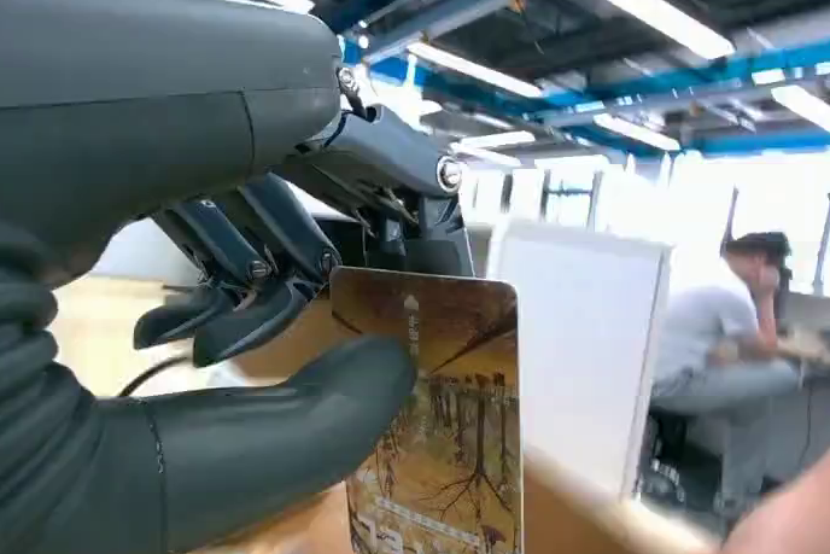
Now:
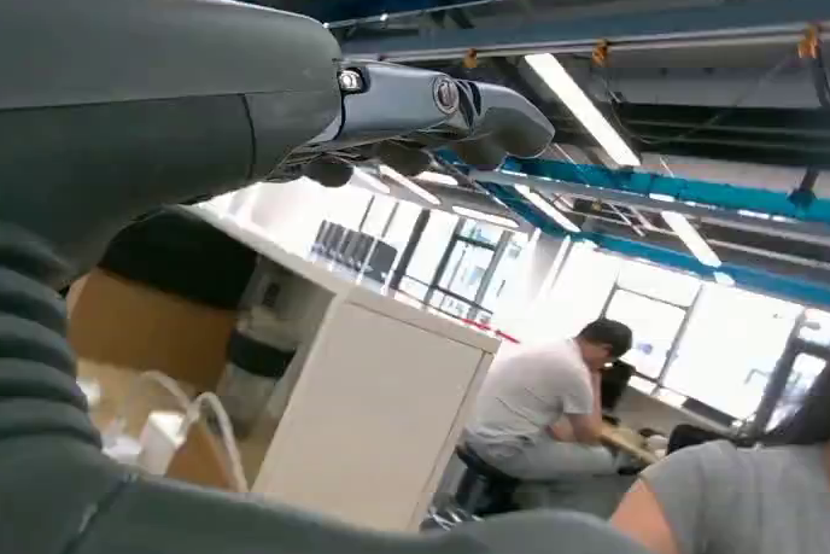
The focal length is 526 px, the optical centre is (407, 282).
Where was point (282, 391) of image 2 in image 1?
hidden
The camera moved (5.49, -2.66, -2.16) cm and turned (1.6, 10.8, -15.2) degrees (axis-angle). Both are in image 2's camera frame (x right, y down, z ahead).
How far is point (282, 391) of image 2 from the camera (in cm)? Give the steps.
In image 1: hidden, so can't triangulate
Depth ≈ 62.8 cm
